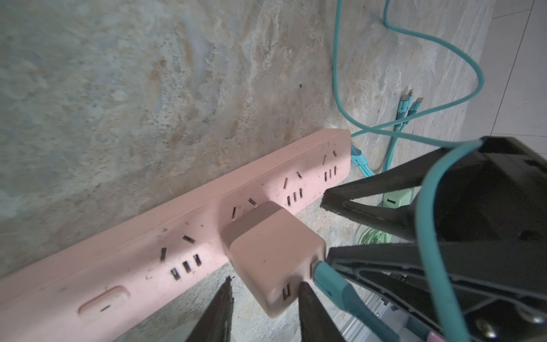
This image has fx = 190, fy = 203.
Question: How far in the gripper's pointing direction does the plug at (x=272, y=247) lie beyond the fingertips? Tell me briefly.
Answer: Approximately 0.008 metres.

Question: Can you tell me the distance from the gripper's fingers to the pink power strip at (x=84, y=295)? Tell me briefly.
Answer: 0.078 metres in a straight line.

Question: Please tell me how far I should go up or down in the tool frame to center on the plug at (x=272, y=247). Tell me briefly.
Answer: That's 0.017 metres up, gripper frame.

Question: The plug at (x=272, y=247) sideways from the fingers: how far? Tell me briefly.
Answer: Best guess: 0.003 metres to the right.

